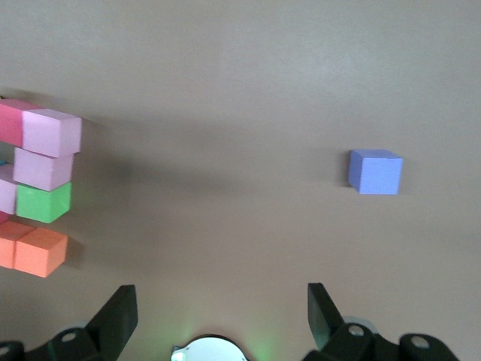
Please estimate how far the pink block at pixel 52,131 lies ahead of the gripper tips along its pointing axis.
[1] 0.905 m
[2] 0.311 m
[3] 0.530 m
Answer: 2
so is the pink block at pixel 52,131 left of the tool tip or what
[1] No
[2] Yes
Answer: 2
